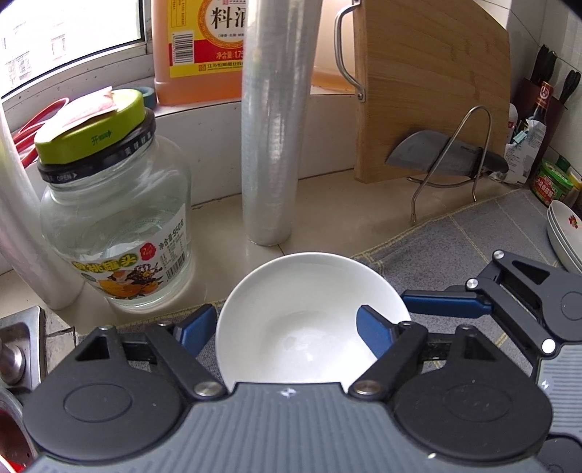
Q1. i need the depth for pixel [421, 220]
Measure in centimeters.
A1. Roughly 29.2 cm

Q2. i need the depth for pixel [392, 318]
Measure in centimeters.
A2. Roughly 14.7 cm

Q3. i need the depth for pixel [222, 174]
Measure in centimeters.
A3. Roughly 26.6 cm

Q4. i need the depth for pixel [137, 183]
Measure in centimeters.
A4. Roughly 13.4 cm

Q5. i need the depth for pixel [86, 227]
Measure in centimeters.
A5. Roughly 11.9 cm

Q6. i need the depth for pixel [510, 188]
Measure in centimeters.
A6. Roughly 39.6 cm

